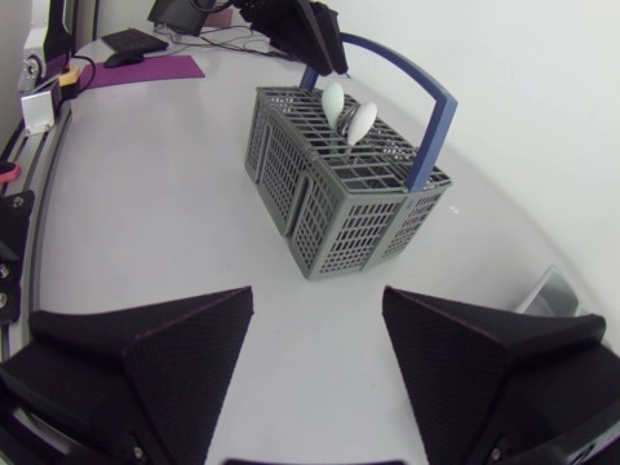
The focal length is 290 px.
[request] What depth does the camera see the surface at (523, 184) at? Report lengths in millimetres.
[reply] The depth is 583 mm.
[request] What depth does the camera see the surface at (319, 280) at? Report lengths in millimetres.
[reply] The depth is 305 mm.
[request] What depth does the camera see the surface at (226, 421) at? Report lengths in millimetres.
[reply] The depth is 183 mm.
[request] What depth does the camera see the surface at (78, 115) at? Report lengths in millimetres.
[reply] The depth is 399 mm.
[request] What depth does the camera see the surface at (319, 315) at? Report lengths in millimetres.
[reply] The depth is 275 mm.
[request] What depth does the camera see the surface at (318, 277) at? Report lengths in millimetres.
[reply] The depth is 299 mm.
